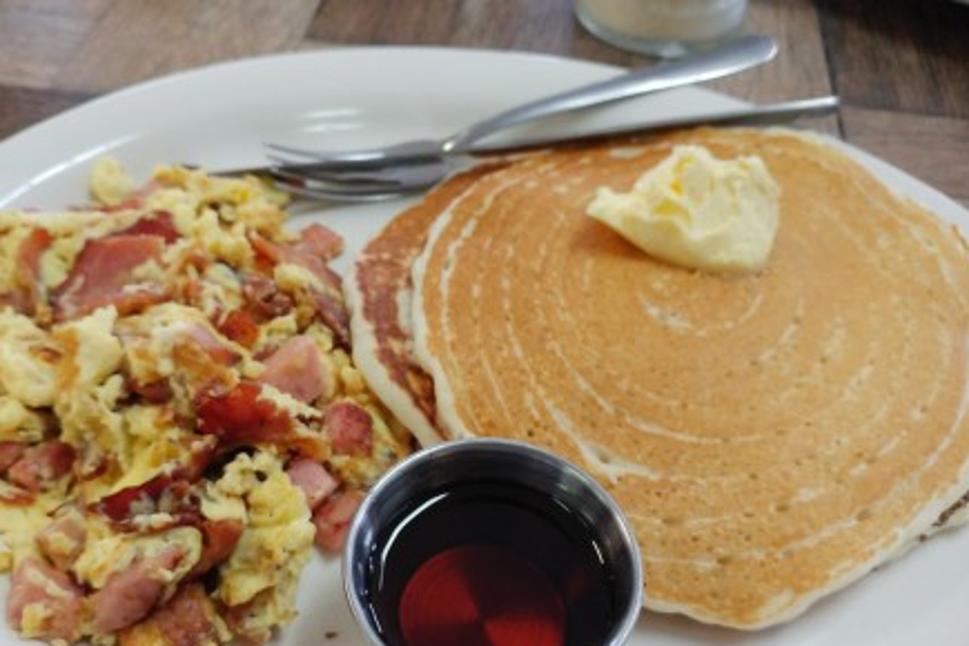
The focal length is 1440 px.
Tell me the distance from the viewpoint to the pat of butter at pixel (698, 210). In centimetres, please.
35.9 cm.
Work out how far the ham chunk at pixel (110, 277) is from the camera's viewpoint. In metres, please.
Depth: 0.348 m.
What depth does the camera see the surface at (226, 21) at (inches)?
18.6 in or so.
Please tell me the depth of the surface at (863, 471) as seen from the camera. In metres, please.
Depth: 0.330 m.
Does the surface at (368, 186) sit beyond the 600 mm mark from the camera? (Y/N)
N
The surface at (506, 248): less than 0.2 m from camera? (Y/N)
N
